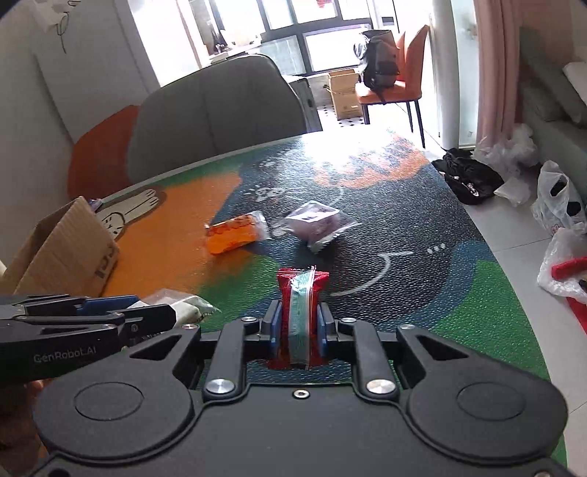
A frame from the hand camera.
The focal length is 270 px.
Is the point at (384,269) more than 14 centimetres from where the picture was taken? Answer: Yes
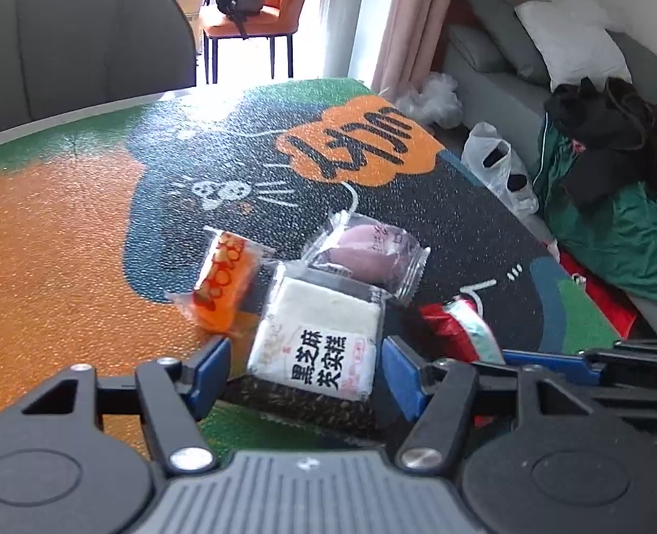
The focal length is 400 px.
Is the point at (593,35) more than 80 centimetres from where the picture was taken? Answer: Yes
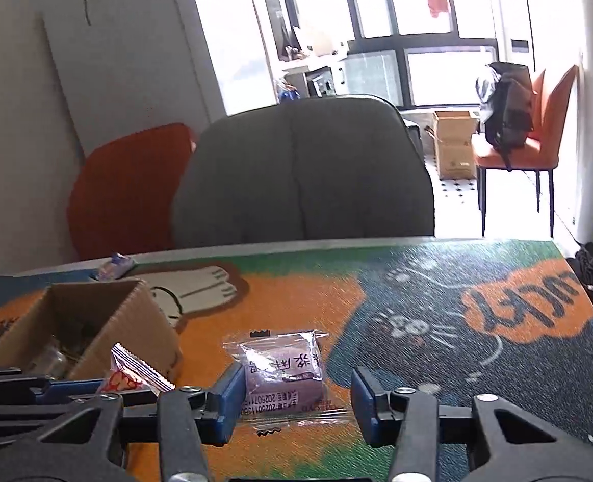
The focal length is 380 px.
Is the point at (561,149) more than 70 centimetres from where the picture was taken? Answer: Yes
